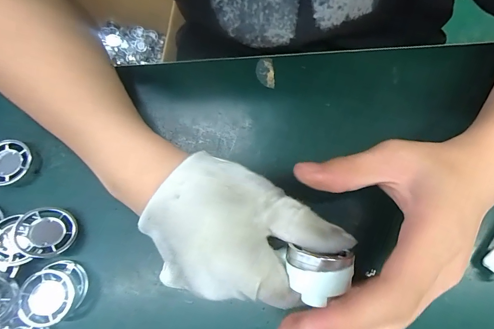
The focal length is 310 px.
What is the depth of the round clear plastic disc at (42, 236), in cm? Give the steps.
Endpoints: (13, 233), (77, 233)
Physical size: about 4.9 cm
Size in the image = 77 - 13 = 64 px
Distance from the camera = focal length * physical size / size in the image = 310 * 4.9 / 64 = 23.7 cm
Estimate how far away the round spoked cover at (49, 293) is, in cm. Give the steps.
Endpoints: (19, 318), (84, 268)
Physical size: about 6.0 cm
Size in the image = sqrt((84 - 19)^2 + (318 - 268)^2) = 82 px
Distance from the camera = focal length * physical size / size in the image = 310 * 6.0 / 82 = 22.7 cm
